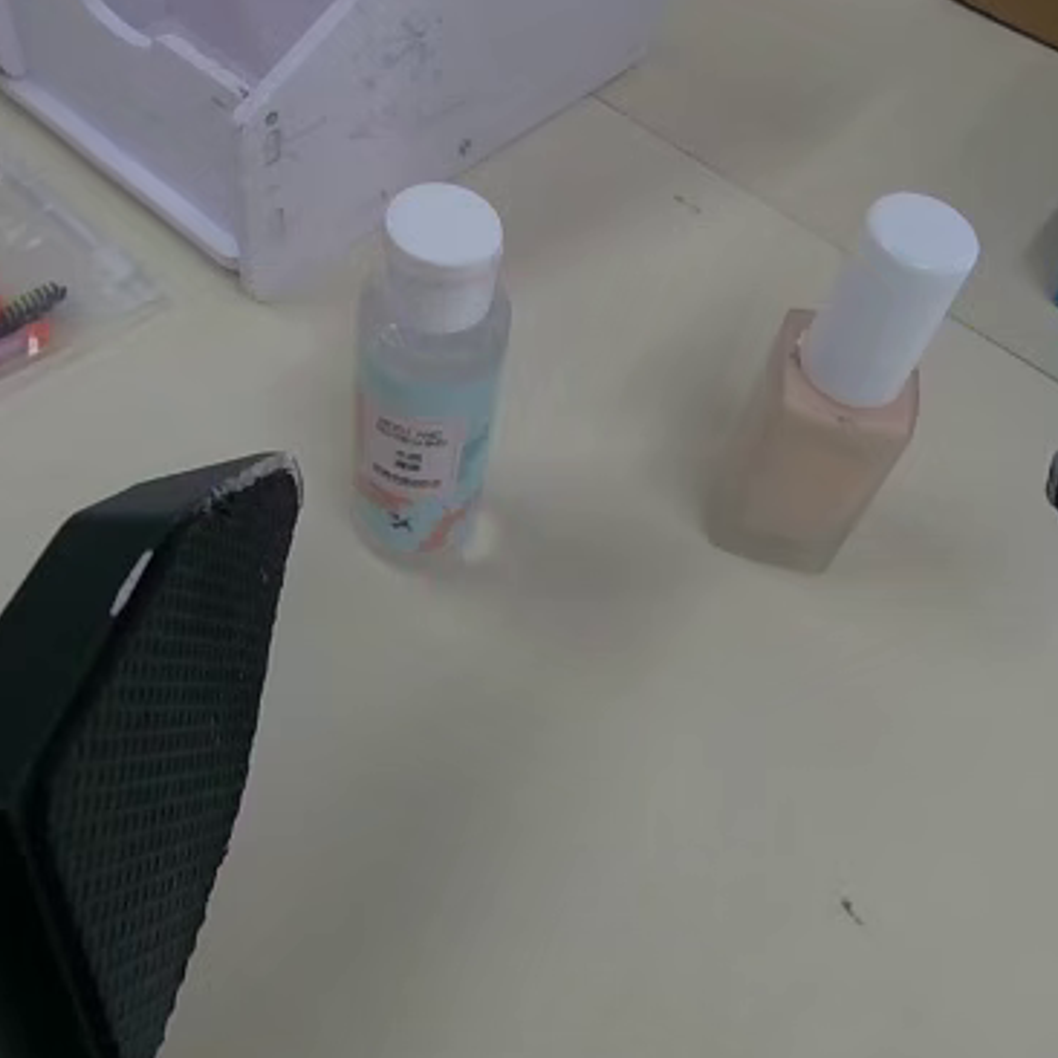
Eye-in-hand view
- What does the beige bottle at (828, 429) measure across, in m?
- Probably around 0.036 m.
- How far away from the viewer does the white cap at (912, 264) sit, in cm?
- Roughly 22.7 cm from the viewpoint.
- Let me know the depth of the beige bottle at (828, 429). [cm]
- Around 25.6 cm.
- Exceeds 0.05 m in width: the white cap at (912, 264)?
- No
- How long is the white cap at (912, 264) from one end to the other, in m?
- around 0.048 m
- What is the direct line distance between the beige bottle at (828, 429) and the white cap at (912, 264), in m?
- It comes to 0.046 m.
